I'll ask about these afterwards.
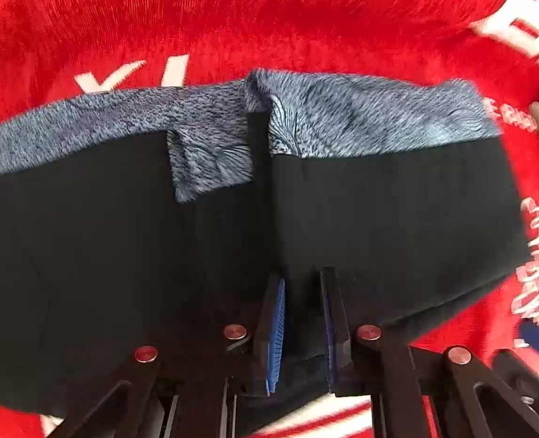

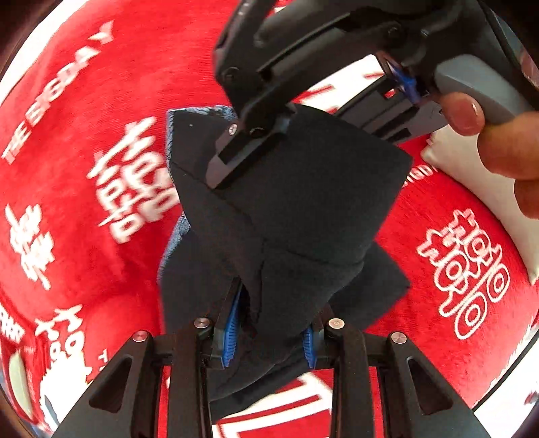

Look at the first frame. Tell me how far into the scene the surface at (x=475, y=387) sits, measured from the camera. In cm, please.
4.8 cm.
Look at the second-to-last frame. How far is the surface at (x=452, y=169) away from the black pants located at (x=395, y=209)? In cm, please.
roughly 5.3 cm
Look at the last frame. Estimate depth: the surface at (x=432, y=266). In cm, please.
22.1 cm.
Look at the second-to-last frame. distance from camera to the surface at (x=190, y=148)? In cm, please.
The surface at (x=190, y=148) sits about 15.1 cm away.
